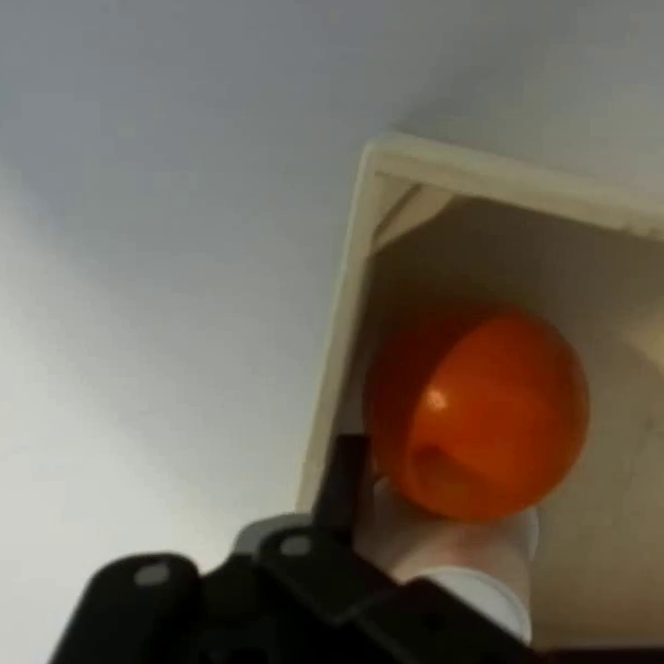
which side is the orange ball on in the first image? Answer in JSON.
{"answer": "right"}
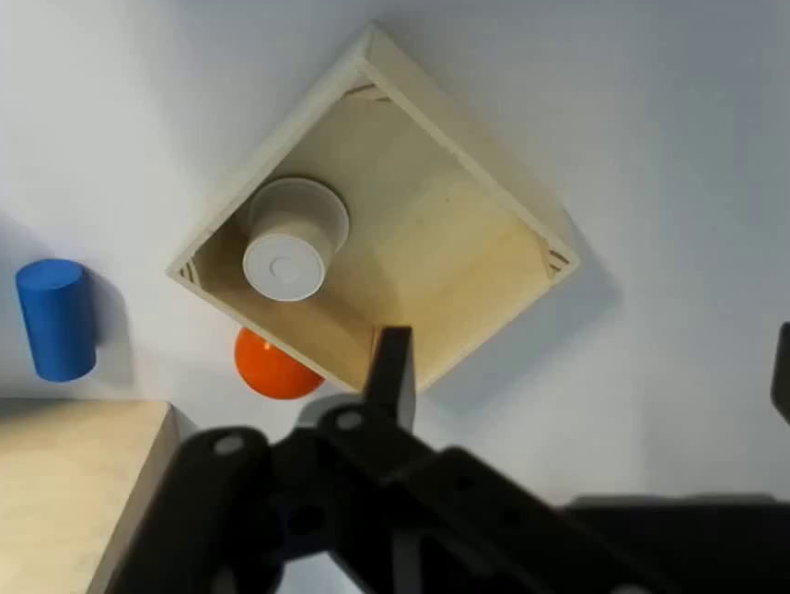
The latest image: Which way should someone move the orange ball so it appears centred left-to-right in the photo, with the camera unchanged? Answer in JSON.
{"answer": "right"}
